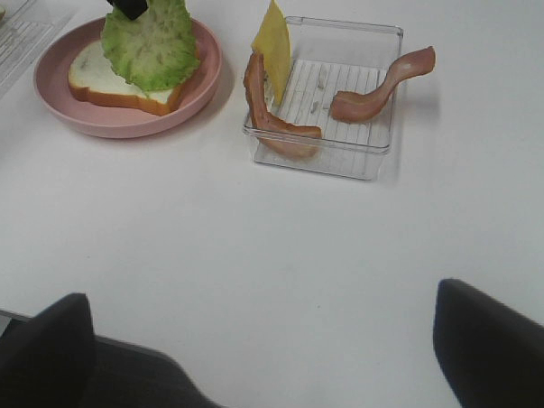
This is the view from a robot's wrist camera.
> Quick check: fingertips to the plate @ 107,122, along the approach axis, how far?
approx. 37.2cm
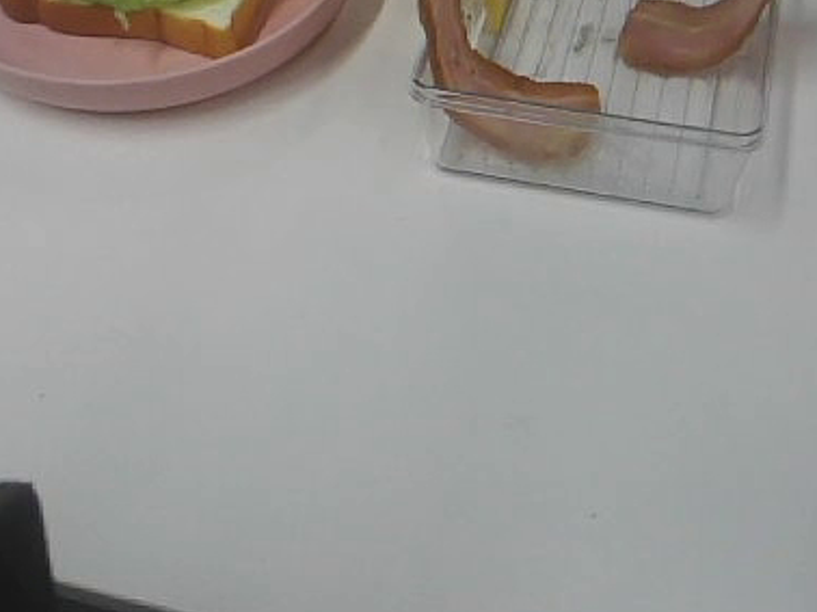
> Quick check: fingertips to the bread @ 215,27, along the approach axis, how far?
approx. 36.6cm
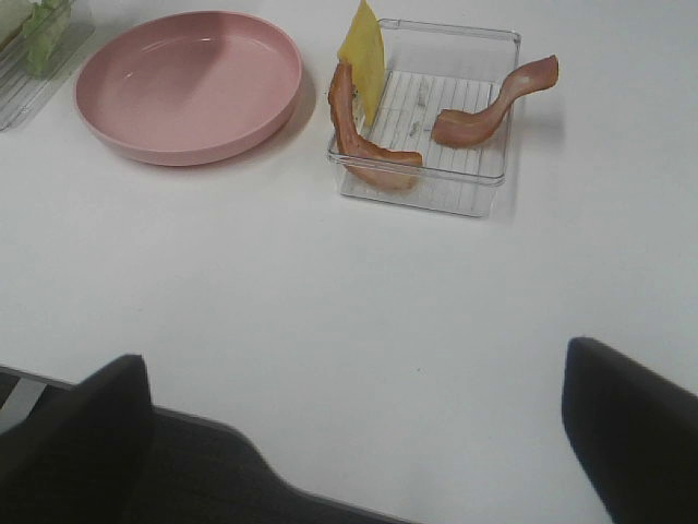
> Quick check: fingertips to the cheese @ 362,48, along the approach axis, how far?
approx. 37.7cm
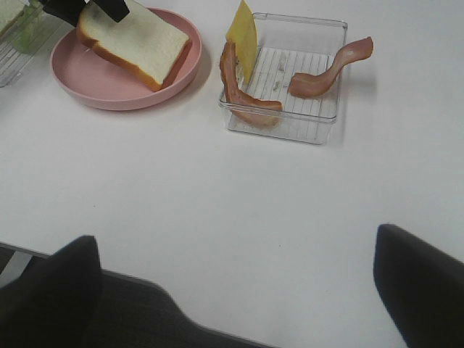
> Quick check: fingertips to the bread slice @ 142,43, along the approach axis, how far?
approx. 40.1cm
